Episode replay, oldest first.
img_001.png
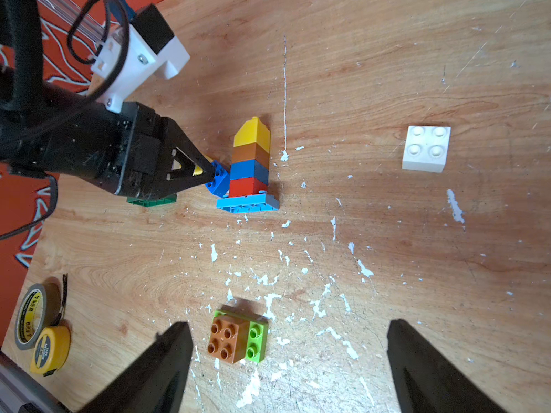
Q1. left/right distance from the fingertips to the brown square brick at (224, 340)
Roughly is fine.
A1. left 62 millimetres

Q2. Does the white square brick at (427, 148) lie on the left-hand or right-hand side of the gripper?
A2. right

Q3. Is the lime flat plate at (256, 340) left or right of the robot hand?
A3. left

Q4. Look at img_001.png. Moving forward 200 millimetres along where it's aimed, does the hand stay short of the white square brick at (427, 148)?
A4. no

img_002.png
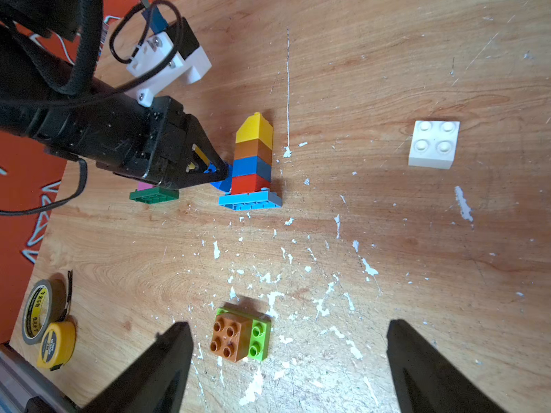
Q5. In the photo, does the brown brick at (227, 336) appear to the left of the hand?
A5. yes

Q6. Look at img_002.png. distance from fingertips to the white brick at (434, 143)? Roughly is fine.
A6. 180 millimetres

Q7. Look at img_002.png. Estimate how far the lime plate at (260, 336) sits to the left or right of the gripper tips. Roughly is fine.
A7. left 29 millimetres

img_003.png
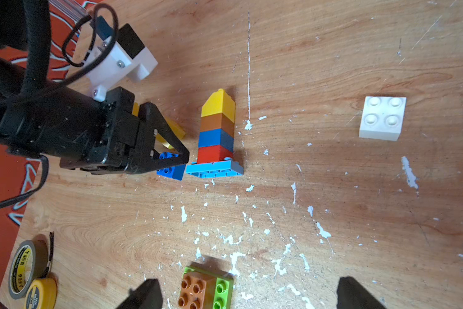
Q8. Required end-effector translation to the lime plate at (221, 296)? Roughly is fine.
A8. left 30 millimetres, down 126 millimetres, forward 82 millimetres

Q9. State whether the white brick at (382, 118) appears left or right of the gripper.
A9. right

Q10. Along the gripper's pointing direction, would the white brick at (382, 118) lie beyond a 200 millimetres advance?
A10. no

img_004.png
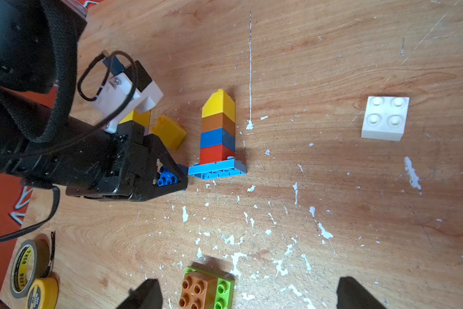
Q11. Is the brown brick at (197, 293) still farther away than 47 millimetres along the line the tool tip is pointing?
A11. yes

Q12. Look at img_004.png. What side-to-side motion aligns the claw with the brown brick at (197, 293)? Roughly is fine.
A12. left 54 millimetres

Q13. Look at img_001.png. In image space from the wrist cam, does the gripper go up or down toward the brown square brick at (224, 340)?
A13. down

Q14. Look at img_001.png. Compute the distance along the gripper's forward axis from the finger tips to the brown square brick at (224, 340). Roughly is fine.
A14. 80 millimetres

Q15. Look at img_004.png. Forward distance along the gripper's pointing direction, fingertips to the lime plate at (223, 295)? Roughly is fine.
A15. 82 millimetres

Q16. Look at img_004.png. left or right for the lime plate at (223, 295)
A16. left

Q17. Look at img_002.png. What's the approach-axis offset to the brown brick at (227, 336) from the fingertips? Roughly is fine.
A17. 78 millimetres

